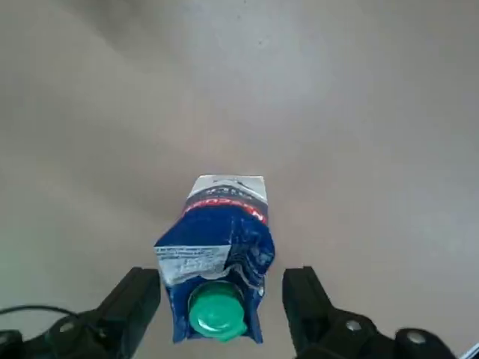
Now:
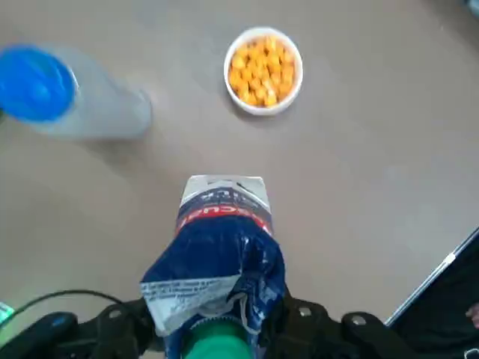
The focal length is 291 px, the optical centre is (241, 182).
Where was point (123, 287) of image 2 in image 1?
[115, 232]
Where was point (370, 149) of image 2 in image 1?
out of view
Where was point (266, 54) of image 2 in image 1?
out of view
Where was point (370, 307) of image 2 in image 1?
out of view
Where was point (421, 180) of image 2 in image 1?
out of view
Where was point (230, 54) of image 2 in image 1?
out of view
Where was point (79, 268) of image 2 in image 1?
[50, 198]
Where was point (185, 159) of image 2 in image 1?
[220, 25]
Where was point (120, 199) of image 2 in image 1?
[115, 89]
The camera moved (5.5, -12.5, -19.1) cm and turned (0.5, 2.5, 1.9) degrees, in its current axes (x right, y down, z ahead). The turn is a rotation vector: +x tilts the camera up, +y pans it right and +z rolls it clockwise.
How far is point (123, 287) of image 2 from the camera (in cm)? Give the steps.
Same point in image 1: (115, 232)
Lens distortion: small
With the camera's turn undone = (115, 232) rotated by (-0.5, -2.5, -1.9) degrees = (101, 240)
Disparity in y = 240 − 287 = -47 px
Pixels from centre = 240 − 182 = 58 px
Depth = (focal length × move down − pixels from centre × move ahead) ÷ disparity = (291 × (-12.5) − 58 × (-19.1)) ÷ (-47) = (-3637.5 − (-1107.8)) ÷ (-47) = -2529.7 ÷ (-47) = 53.8 cm
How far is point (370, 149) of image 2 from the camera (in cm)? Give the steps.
Same point in image 1: out of view, so can't triangulate
Depth ≈ 51.7 cm
